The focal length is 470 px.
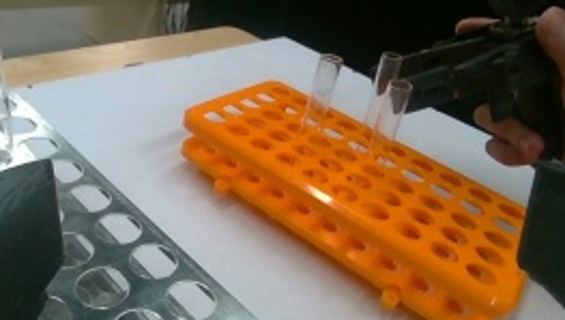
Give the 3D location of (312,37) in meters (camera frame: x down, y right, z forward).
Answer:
(-0.367, 0.086, 1.417)

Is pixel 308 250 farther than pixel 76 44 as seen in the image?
No

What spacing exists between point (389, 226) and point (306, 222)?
5.6 cm

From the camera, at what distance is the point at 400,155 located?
1.238 feet

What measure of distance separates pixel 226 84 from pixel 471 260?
0.32m

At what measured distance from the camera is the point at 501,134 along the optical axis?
0.37 m

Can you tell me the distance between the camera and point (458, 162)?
492mm

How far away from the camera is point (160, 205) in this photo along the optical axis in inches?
12.68

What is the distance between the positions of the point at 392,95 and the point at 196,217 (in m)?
0.15

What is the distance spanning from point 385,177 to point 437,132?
9.10 inches

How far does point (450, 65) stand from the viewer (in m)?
0.36

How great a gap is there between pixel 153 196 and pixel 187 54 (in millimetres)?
276

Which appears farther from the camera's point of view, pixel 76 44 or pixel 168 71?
pixel 76 44

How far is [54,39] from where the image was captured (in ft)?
6.80

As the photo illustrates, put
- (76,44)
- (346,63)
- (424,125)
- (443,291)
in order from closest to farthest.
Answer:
(443,291) → (424,125) → (346,63) → (76,44)

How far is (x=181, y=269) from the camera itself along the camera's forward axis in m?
0.18

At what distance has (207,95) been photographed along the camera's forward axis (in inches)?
18.87

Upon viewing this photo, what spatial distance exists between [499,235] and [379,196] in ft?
0.26

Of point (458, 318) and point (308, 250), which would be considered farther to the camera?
point (308, 250)

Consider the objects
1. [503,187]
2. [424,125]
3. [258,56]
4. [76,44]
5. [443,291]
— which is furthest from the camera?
[76,44]

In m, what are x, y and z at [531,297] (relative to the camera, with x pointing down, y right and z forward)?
(0.097, 0.174, 0.342)

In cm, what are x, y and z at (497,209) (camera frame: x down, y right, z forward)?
(3.5, 14.9, 33.9)

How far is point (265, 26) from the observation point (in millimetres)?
1550
